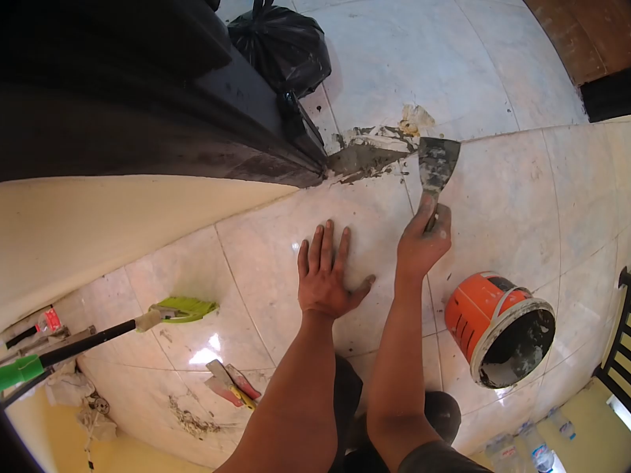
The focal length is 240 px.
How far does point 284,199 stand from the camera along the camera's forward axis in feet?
1.535

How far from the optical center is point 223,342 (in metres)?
0.559

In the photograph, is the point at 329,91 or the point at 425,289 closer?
the point at 329,91

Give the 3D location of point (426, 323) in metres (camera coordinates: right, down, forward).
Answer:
(0.240, 0.194, 0.471)

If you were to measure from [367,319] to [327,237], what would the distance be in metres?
0.196

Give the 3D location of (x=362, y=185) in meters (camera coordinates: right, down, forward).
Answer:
(0.087, -0.095, 0.441)

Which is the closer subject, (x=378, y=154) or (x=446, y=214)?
(x=446, y=214)

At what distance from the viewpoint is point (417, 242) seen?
341mm

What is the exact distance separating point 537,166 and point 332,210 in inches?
19.27

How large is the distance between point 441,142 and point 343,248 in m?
0.259

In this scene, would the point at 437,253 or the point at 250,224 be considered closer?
the point at 437,253

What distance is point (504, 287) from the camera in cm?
33.9

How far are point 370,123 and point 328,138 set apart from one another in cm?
8.4

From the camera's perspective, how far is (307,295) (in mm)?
464

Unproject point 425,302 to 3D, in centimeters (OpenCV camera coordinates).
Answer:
(22.9, 14.1, 46.2)

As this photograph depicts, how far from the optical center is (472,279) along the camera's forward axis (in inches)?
16.66

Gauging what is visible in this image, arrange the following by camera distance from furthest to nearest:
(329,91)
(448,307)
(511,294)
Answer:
(448,307) > (329,91) > (511,294)

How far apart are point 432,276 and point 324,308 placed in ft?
0.746

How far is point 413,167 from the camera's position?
423 mm

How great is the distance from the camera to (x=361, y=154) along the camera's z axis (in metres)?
0.420

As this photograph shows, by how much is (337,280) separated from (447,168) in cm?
27.9

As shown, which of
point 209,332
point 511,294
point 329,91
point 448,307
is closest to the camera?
point 511,294

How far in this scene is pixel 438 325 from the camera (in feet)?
1.535
